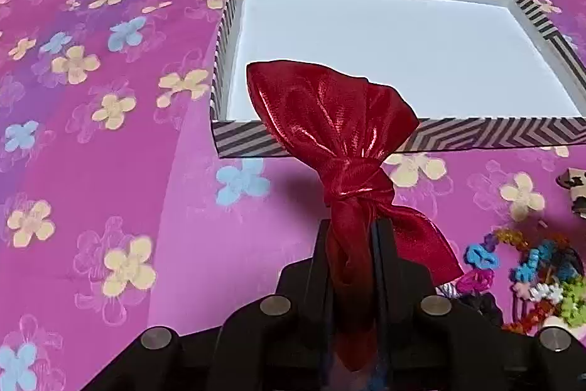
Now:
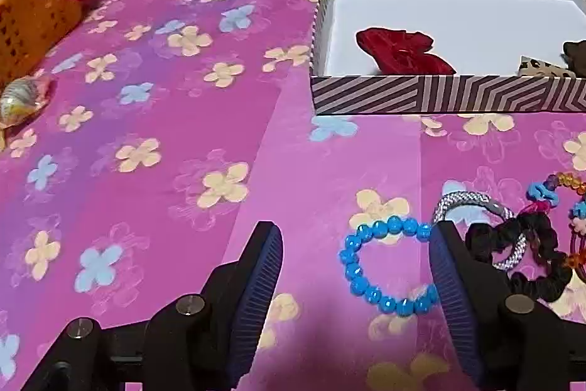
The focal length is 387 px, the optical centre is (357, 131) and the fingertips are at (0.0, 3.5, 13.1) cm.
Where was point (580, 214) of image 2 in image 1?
[522, 279]
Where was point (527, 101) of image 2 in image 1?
[459, 141]
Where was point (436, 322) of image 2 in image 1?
out of view
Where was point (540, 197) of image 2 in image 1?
[480, 263]
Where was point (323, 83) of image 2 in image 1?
[226, 128]
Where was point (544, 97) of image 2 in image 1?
[477, 136]
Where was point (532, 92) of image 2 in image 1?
[465, 132]
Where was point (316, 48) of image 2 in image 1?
[219, 82]
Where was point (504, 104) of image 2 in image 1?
[432, 144]
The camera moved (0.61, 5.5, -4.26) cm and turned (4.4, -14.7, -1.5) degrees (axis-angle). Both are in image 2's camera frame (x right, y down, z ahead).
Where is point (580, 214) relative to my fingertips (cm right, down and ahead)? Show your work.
In image 1: (522, 279)
Lens distortion: too large to triangulate
Estimated depth ~ 21.0 cm
Right of the camera ~ 14.0 cm
Down from the camera ~ 5.2 cm
Offset = (right, down, depth) - fingertips = (14.0, 5.2, 21.0) - (0.0, 3.5, 13.1) = (14.0, 1.7, 7.9) cm
If I closed now, would that point be between the fingertips? no
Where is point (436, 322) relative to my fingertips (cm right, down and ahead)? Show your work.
In image 1: out of view, so can't triangulate
Estimated depth ~ 18.2 cm
Right of the camera ~ 4.1 cm
Down from the camera ~ 10.0 cm
Offset = (right, down, depth) - fingertips = (4.1, 10.0, 18.2) - (0.0, 3.5, 13.1) = (4.1, 6.5, 5.1) cm
If I closed now, would that point be between the fingertips? no
